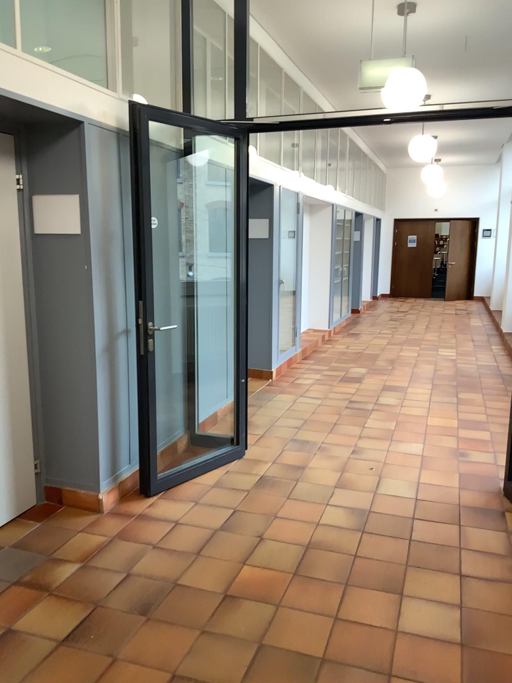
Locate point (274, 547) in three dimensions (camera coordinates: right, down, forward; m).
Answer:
(0.10, 1.09, 2.90)

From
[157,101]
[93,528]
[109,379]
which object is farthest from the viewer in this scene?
[157,101]

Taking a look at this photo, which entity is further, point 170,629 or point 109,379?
point 109,379

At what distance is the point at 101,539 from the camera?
9.71 feet

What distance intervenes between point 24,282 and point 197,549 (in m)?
1.71

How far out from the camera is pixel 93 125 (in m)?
3.06

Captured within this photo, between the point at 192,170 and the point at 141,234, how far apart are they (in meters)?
1.07

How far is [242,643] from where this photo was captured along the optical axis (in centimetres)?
220

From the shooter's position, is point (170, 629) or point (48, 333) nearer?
point (170, 629)

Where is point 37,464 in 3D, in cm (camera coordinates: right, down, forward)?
(-129, 77, 336)

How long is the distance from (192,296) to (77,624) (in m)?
2.41

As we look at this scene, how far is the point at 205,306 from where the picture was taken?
435cm

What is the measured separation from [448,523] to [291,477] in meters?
1.03

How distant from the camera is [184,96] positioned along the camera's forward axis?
3.94 m

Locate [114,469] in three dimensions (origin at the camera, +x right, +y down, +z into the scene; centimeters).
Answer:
(-84, 81, 340)

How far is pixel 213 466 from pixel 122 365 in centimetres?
102

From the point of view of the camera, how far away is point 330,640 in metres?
2.22

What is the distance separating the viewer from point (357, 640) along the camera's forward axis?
2225 millimetres

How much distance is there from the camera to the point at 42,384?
3.29m

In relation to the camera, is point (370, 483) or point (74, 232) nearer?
point (74, 232)

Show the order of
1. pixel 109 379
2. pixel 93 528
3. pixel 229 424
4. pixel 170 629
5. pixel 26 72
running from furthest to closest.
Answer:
pixel 229 424, pixel 109 379, pixel 93 528, pixel 26 72, pixel 170 629

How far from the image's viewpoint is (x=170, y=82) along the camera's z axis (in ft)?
13.1

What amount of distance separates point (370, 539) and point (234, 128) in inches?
103
